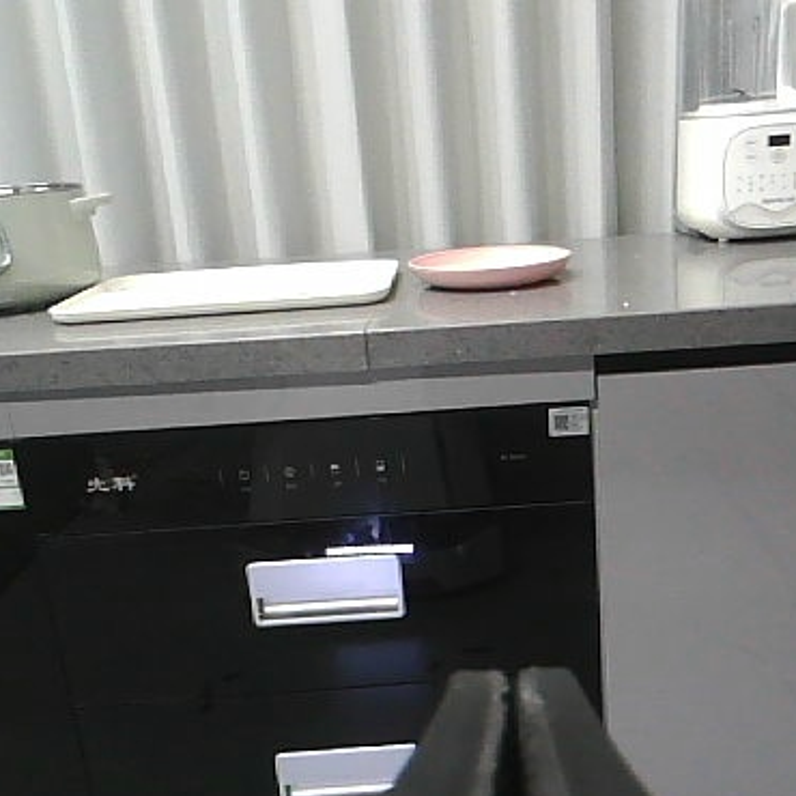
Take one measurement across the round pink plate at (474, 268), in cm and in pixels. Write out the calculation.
Actual span ≈ 17.5 cm
Edge pixels: (412, 271), (564, 264)
Span in pixels = √((564 − 412)² + (271 − 264)²) = 152 px
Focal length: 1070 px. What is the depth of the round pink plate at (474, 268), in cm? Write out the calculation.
Distance = focal length × actual span ÷ span in pixels = 1070 × 17.5 ÷ 152 = 123.2 cm
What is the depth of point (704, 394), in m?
1.074
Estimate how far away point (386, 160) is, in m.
1.625
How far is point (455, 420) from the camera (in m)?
1.087
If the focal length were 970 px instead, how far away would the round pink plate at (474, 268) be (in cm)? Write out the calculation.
Distance = focal length × actual span ÷ span in pixels = 970 × 17.5 ÷ 152 = 111.7 cm
